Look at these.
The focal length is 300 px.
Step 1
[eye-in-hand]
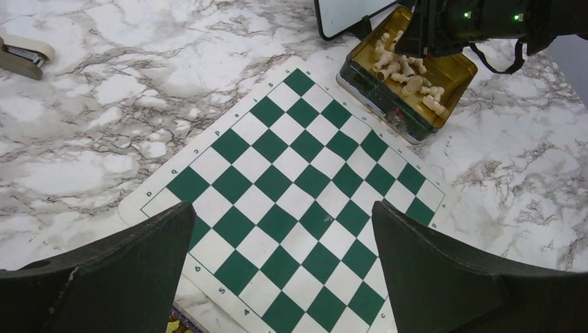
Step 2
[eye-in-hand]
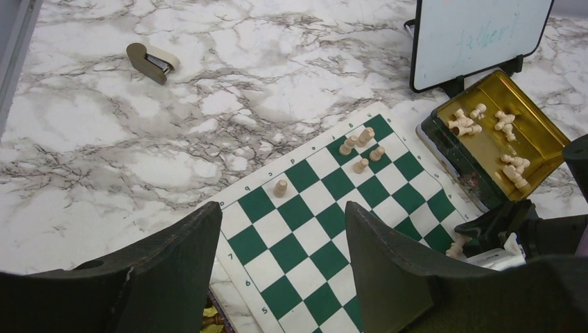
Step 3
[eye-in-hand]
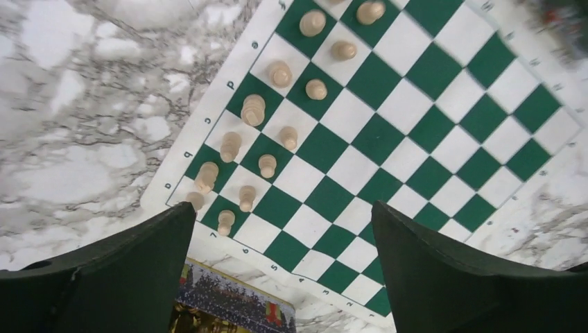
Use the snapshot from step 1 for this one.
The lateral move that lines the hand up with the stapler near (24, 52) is 12.1 inches left.
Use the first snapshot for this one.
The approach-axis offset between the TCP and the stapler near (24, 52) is 9.7 inches.
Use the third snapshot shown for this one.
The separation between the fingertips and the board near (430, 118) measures 7.6 inches.
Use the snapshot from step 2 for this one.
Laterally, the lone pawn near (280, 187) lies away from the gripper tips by 0.5 inches left.
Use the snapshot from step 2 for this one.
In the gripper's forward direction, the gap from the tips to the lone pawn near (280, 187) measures 5.6 inches.
